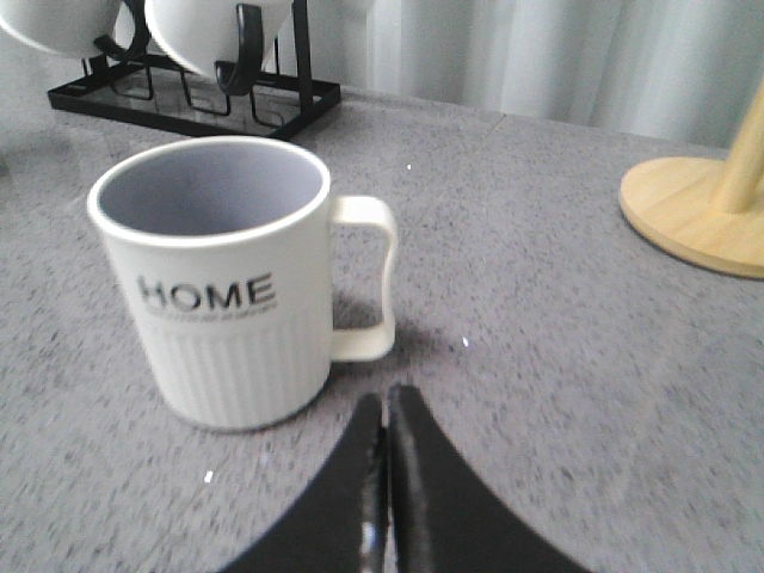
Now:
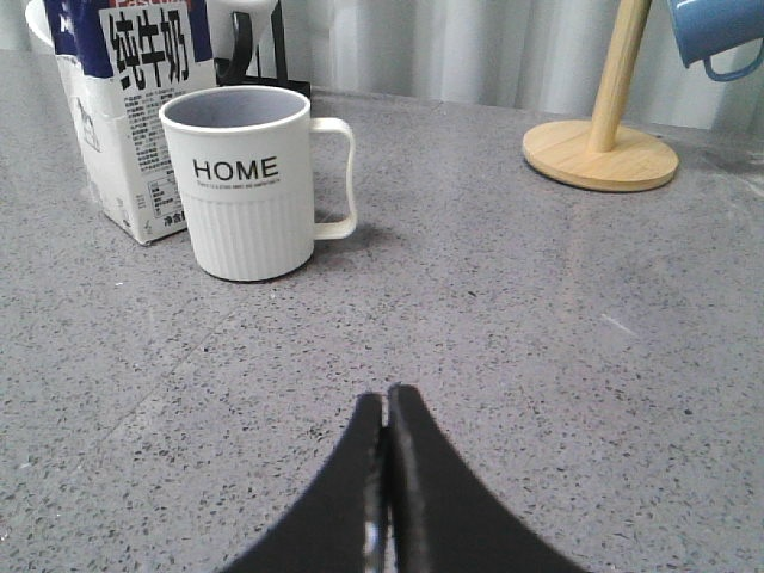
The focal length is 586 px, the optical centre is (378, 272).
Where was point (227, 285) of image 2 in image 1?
[198, 437]
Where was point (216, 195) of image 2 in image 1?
[176, 327]
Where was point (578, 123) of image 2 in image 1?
[692, 162]
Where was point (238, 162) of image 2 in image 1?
[208, 287]
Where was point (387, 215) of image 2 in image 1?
[435, 305]
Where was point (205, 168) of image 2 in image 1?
[158, 292]
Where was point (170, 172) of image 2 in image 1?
hidden
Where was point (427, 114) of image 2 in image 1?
[486, 133]
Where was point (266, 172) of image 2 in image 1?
[255, 297]
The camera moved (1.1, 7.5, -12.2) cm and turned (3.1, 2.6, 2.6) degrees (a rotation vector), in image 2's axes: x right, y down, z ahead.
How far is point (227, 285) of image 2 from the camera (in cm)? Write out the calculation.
In image 1: (198, 437)
Lens distortion: small
With the camera's turn undone = (198, 437) rotated by (-3.1, -2.6, -2.6) degrees = (174, 484)
Disparity in y = 484 - 285 = 199 px
Pixels from centre = 484 - 272 = 212 px
Depth = (focal length · move down - pixels from centre · move ahead) / disparity = (586 · 7.5 - 212 · (-12.2)) / 199 = (4395 - (-2586.4)) / 199 = 6981.4 / 199 = 35.1 cm
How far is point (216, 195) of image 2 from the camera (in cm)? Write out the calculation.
In image 1: (176, 327)
Lens distortion: small
With the camera's turn undone = (176, 327) rotated by (-3.1, -2.6, -2.6) degrees = (148, 370)
Disparity in y = 370 - 195 = 175 px
Pixels from centre = 370 - 272 = 98 px
Depth = (focal length · move down - pixels from centre · move ahead) / disparity = (586 · 7.5 - 98 · (-12.2)) / 175 = (4395 - (-1195.6)) / 175 = 5590.6 / 175 = 31.9 cm
